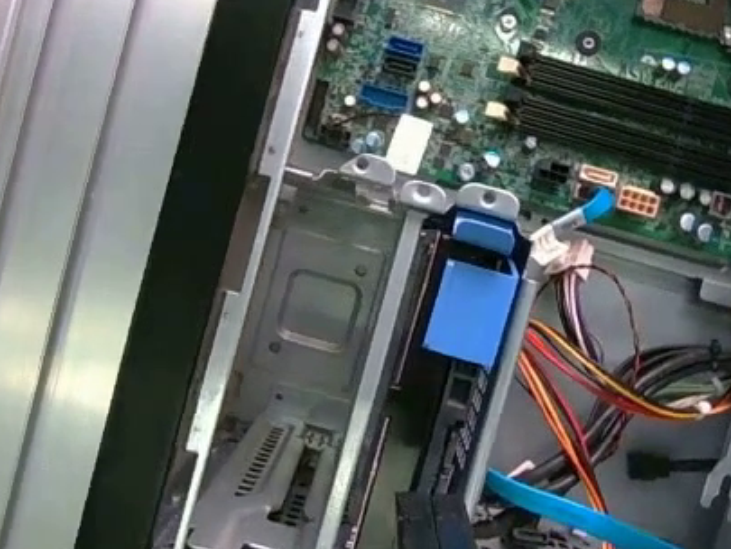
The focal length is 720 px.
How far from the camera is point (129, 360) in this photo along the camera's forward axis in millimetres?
185

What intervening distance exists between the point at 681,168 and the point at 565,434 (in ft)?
0.449

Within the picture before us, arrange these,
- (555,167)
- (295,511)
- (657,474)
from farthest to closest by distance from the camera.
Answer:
1. (657,474)
2. (555,167)
3. (295,511)

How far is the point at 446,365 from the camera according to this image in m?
0.205

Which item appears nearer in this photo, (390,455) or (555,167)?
(390,455)

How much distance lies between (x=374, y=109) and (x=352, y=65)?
0.023 meters

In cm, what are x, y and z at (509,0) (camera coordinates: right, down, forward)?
(6.8, -12.9, 32.9)

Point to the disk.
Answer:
[466,322]

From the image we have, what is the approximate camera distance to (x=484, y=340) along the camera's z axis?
19.9 centimetres

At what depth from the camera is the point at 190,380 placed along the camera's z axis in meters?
0.186

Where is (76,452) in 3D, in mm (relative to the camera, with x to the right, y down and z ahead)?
(-148, 91, 371)

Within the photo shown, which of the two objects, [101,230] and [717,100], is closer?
[717,100]

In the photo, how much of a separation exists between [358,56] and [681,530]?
284mm

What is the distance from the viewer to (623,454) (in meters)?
0.358

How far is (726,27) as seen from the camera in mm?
325

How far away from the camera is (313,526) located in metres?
0.236

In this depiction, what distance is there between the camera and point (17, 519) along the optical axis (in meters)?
0.374

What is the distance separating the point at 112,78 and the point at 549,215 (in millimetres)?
227
